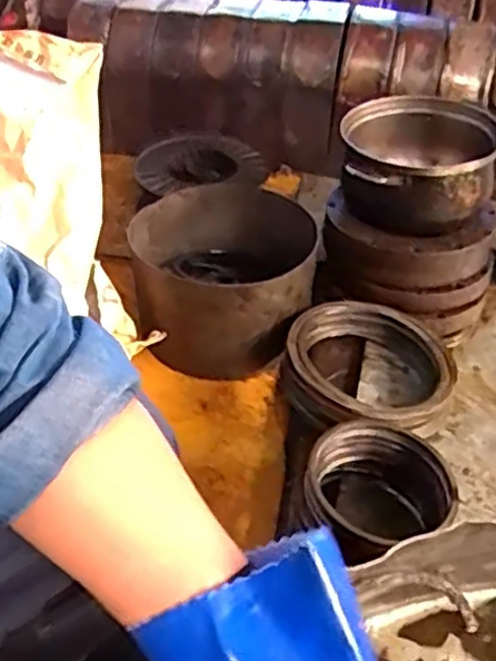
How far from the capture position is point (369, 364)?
101.9 centimetres

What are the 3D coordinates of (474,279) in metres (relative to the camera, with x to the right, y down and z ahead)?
(0.311, -0.071, 1.038)

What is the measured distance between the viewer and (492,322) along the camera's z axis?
1.109 meters

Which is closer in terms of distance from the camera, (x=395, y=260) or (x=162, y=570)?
(x=162, y=570)

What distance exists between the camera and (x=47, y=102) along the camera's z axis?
3.270 feet

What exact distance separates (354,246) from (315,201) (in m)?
0.411

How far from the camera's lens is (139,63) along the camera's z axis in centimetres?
148.0

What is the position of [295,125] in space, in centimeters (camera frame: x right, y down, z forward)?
(8.8, -38.3, 137.3)

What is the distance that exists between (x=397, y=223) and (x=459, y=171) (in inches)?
5.06

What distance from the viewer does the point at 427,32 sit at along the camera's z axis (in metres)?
1.388

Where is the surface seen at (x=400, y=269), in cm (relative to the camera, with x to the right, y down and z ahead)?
(20.5, -8.2, 100.8)

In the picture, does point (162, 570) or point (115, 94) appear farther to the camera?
point (115, 94)

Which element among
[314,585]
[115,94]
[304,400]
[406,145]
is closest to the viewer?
[314,585]

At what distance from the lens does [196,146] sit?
4.579 feet

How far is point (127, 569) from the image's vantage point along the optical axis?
33.4 centimetres

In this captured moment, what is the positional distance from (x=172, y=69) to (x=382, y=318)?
2.436ft

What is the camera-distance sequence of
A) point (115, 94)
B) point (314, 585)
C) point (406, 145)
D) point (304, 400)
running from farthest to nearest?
point (115, 94) → point (406, 145) → point (304, 400) → point (314, 585)

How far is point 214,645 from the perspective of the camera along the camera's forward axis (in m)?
0.323

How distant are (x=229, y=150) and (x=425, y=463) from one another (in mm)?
743

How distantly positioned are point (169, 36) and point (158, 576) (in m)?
1.349

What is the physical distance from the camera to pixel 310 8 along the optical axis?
4.915 feet

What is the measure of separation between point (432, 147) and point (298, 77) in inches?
15.38

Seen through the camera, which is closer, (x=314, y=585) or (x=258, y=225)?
(x=314, y=585)
